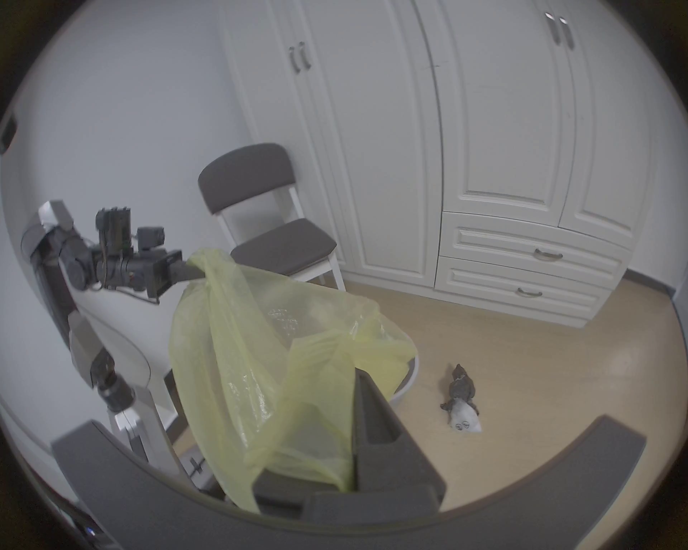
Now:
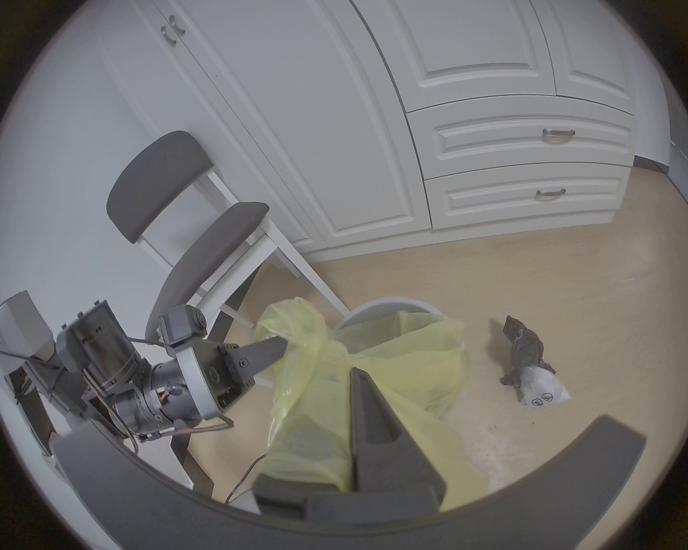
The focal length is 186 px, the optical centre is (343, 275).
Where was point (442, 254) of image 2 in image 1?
[434, 308]
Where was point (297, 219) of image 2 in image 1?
[341, 245]
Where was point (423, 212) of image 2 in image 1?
[431, 275]
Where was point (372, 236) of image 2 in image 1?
[390, 277]
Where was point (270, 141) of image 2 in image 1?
[346, 188]
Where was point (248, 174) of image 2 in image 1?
[319, 201]
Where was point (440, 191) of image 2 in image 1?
[448, 266]
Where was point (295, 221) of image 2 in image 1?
[338, 245]
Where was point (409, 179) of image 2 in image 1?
[429, 251]
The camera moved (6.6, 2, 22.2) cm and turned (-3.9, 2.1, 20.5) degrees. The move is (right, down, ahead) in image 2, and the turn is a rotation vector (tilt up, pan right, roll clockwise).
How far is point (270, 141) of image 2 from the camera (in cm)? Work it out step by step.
Same point in image 1: (346, 188)
Lens distortion: too large to triangulate
Depth by eye ≈ 43.7 cm
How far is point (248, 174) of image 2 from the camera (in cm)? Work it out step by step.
Same point in image 1: (319, 201)
Lens distortion: too large to triangulate
Depth by eye ≈ 53.7 cm
